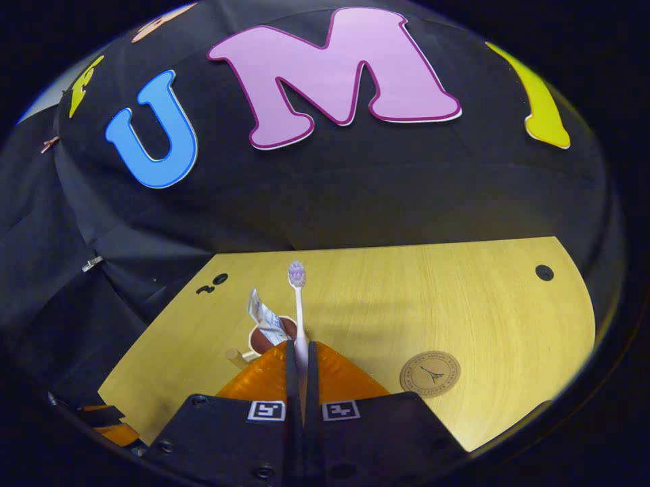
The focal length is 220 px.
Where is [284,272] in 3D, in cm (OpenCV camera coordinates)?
(-10.0, 8.2, 53.7)

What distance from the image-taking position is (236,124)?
1.023ft

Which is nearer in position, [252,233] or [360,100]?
[360,100]

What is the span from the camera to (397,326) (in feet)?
1.09

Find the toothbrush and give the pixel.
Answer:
[298, 297]

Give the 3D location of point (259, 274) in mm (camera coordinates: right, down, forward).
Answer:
(-170, 94, 548)

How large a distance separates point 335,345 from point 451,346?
0.20m

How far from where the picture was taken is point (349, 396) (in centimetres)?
7.3

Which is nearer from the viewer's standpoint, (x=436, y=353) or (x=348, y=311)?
(x=436, y=353)

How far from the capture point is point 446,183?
35.2 centimetres

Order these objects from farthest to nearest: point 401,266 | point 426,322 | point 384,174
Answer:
point 401,266 > point 384,174 > point 426,322

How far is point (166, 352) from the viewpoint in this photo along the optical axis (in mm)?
344

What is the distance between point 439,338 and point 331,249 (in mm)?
364

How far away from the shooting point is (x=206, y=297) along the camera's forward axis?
19.91 inches

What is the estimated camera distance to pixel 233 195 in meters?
0.45

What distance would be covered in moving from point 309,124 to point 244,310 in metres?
0.45

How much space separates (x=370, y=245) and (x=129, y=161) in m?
0.67

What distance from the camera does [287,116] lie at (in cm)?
29.9
